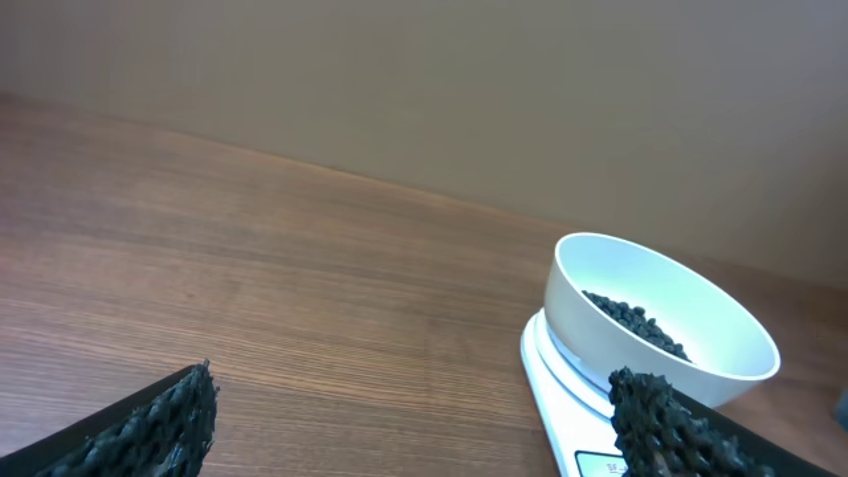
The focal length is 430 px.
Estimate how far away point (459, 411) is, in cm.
30.6
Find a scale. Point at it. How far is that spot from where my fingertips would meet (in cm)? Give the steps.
Where the fingertips would meet: at (421, 391), depth ≈ 9.5 cm
Scale: at (575, 408), depth ≈ 30.6 cm
Ahead = object depth - fingertip depth = 30.6 - 9.5 = 21.1 cm
Right of the fingertips ≈ 10.8 cm
Down from the fingertips ≈ 8.7 cm
Distance = sqrt(ahead^2 + right^2 + down^2) = sqrt(21.1^2 + 10.8^2 + 8.7^2) = 25.2 cm
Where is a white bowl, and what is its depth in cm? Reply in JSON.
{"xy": [604, 265], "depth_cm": 40.0}
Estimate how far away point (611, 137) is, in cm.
60.9
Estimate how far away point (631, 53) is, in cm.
55.2
